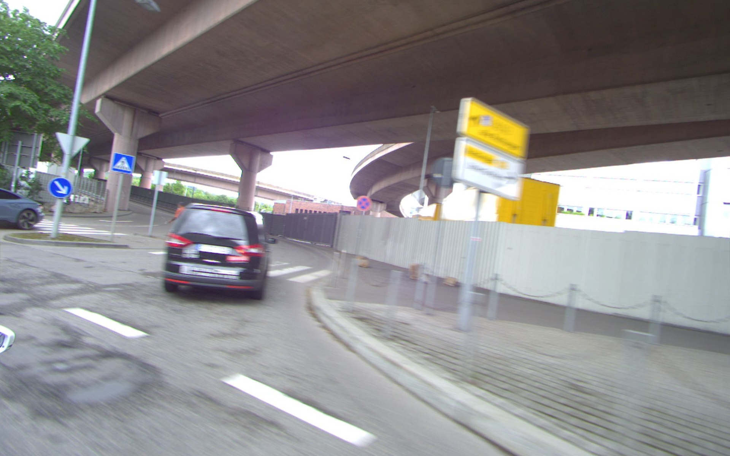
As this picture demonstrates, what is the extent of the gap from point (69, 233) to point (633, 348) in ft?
58.2

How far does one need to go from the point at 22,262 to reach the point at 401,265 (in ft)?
47.9

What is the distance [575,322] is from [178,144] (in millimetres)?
61154

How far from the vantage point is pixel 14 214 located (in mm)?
12775

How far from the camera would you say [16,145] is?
72.9ft

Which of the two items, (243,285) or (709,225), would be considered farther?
(709,225)

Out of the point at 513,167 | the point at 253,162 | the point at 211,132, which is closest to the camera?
the point at 513,167

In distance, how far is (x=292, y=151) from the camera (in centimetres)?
4591

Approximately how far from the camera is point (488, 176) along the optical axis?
625 centimetres

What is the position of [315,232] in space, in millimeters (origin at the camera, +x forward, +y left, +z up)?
(31170, 4273, 444)

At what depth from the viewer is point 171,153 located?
64920 mm

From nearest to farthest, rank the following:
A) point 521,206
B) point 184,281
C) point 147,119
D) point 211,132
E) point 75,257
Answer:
1. point 184,281
2. point 75,257
3. point 521,206
4. point 147,119
5. point 211,132

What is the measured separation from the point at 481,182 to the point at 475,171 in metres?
0.23

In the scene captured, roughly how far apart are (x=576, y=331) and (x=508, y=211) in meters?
8.36

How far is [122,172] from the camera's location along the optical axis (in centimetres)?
1258

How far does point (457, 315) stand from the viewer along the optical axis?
24.7ft

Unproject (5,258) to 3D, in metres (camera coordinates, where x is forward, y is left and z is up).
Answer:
(7.99, 7.68, -0.41)

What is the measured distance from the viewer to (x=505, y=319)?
8.14m

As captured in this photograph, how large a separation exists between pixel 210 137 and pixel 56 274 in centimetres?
4733

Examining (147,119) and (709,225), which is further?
(709,225)

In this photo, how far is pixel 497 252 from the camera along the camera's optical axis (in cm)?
1401

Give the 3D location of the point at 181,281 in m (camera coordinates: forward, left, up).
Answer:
(6.20, 3.05, -0.69)

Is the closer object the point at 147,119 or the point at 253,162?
the point at 147,119
